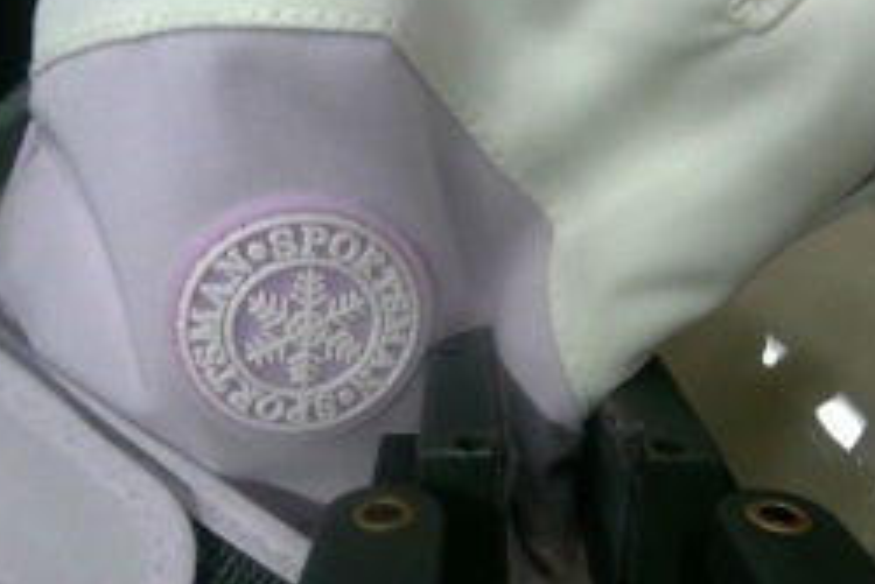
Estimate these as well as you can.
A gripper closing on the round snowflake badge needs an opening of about 0.027 m.
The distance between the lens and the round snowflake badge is 0.086 m.
